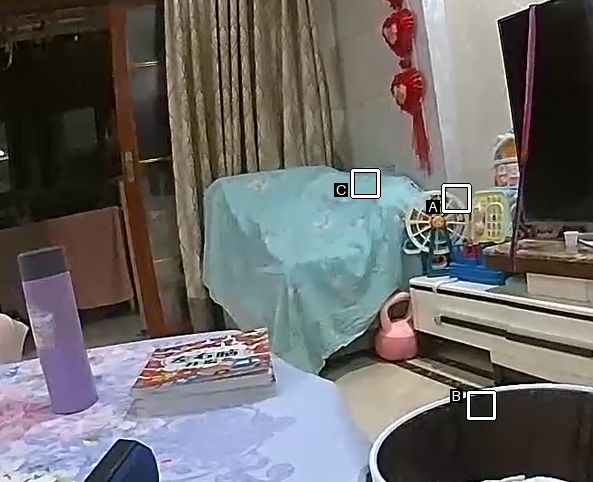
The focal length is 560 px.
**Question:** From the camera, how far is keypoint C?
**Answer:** Roughly 2.42 meters

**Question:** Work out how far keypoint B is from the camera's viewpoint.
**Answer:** Roughly 0.42 meters

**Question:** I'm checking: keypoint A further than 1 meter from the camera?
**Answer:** Yes

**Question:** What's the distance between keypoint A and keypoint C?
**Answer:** Roughly 0.46 meters

